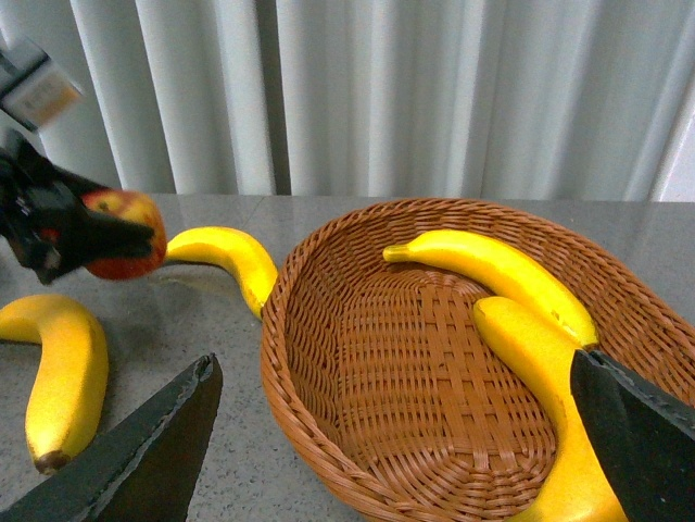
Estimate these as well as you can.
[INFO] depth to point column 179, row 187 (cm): 66
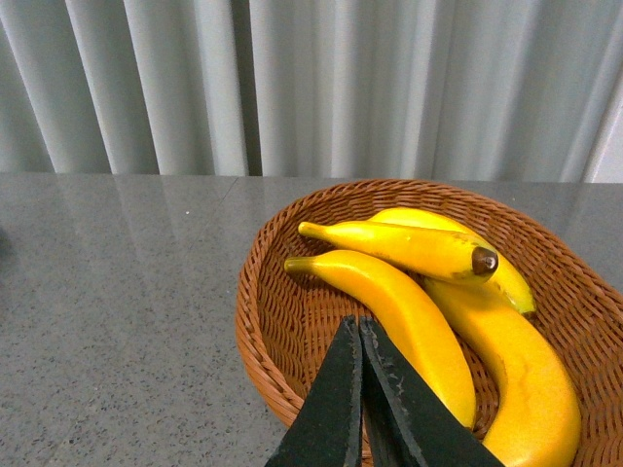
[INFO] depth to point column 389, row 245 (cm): 33
